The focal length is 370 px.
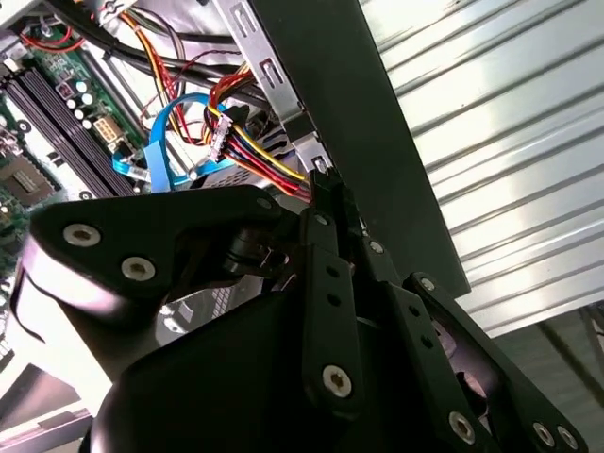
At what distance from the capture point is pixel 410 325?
0.087 metres

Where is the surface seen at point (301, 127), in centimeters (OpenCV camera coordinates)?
(0.0, -4.3, 16.6)

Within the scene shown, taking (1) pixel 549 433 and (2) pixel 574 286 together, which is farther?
(2) pixel 574 286

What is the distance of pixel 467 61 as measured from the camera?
12.23 inches

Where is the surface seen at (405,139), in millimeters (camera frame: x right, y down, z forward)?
(46, -38, 164)

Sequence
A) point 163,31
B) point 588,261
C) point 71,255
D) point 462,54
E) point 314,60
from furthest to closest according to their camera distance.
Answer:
point 588,261 > point 462,54 > point 163,31 > point 314,60 > point 71,255

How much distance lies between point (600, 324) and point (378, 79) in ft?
2.160

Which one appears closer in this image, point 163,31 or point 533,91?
point 163,31

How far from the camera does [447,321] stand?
0.108m

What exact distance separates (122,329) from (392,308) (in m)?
0.061

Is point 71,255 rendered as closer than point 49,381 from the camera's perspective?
Yes

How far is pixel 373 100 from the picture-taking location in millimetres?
156

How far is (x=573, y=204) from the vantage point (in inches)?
14.91

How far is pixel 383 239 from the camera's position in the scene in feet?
0.625

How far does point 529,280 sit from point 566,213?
3.37 inches

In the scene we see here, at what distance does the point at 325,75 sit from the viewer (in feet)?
0.497

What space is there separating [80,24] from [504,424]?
289 mm

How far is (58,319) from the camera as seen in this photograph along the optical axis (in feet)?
0.229

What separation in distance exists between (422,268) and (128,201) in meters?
0.156

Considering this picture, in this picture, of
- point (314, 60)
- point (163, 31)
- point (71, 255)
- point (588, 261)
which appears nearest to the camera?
point (71, 255)

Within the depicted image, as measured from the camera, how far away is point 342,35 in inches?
5.66

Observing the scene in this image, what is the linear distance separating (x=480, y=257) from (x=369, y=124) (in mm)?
310

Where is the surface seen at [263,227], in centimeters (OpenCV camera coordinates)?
(-1.1, 0.1, 11.2)
